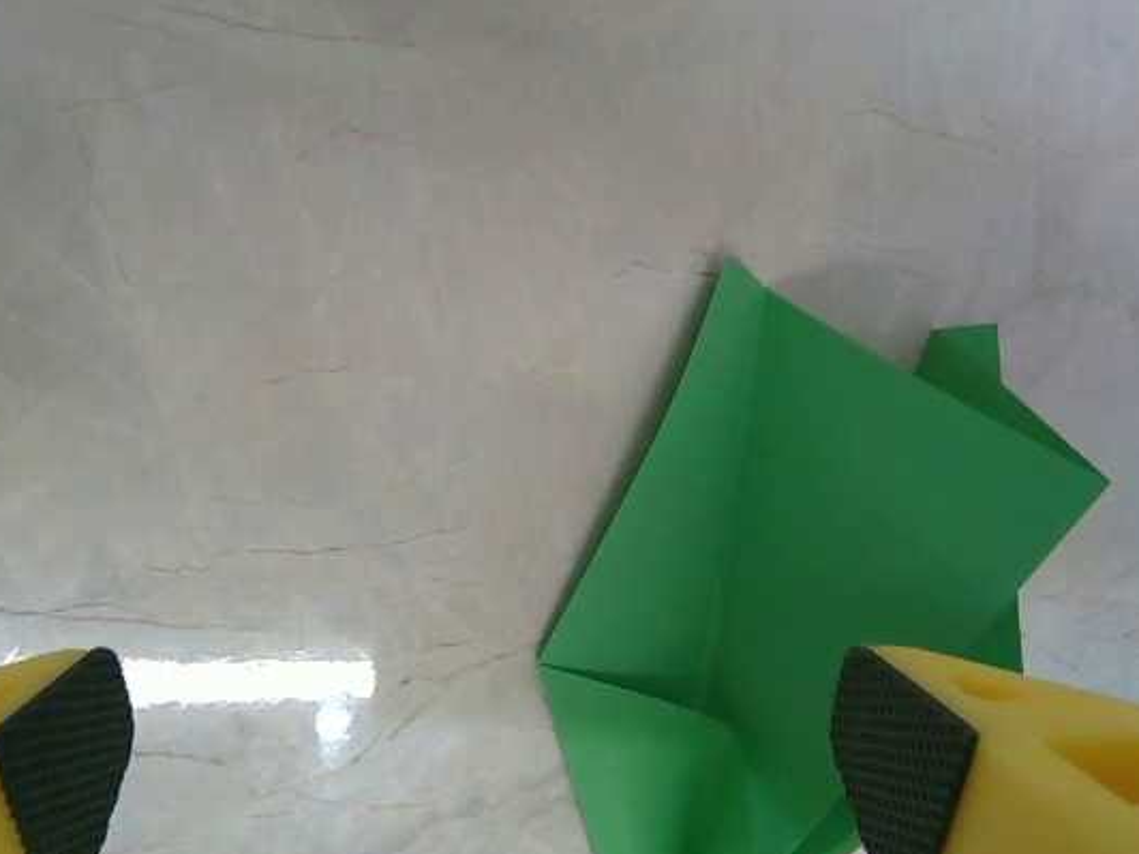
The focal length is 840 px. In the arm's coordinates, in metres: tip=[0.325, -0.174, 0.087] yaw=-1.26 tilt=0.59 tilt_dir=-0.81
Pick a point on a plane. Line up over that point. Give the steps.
Plane: pixel (827, 544)
Spot straight below the gripper: (277, 503)
Gap right in the image ≈ 0.115 m
Gap up in the image ≈ -0.023 m
Image right, in the arm's axes = (cos(yaw), sin(yaw)) = (cos(-1.26), sin(-1.26)) = (0.306, -0.952)
Image up, in the arm's axes = (-sin(yaw), cos(yaw)) = (0.952, 0.306)
Move = gap right × image right + gap up × image up = 0.115 × (0.306, -0.952) + (-0.023) × (0.952, 0.306) = (0.013, -0.117) m
New position = tip + move = (0.325, -0.174) + (0.013, -0.117) = (0.338, -0.291) m
Distance to move = √(0.013² + (-0.117)²) = 0.118 m
Already lined up (within 0.02 m)? 0.118 ≥ 0.02, so no
